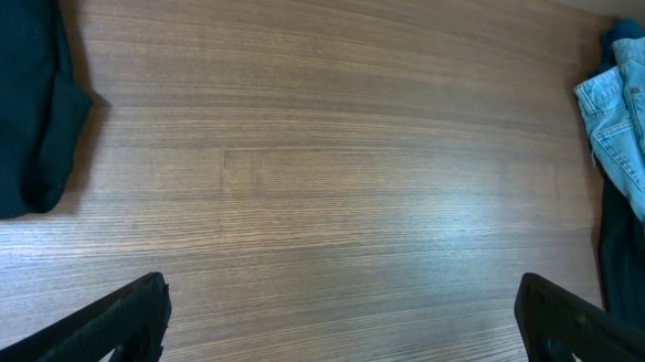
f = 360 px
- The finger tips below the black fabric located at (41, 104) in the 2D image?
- yes
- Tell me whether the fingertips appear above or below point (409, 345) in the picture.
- above
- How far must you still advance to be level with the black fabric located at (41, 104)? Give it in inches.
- 8.2 inches
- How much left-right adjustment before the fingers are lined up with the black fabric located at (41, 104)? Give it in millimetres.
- left 246 millimetres
